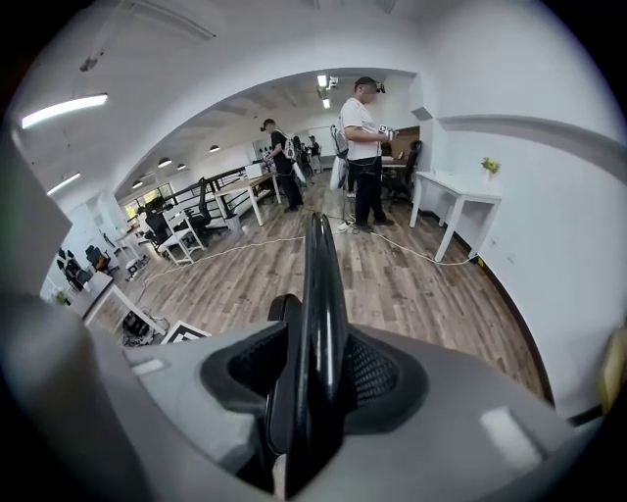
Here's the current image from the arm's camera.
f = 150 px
Question: Depth to the spot at pixel x=402, y=254, please. Answer in feet. Number only.
Answer: 4.9

Question: Which one is more in the foreground, the spot at pixel x=406, y=133 or the spot at pixel x=287, y=117?
Answer: spot at pixel x=406, y=133

Question: Which sits closer to the camera, the spot at pixel x=279, y=141 or the spot at pixel x=208, y=227, in this frame?
Answer: spot at pixel x=279, y=141

Question: How far into the scene is the spot at pixel x=277, y=221, counting from the camera? Answer in feet. Number only.
Answer: 8.5

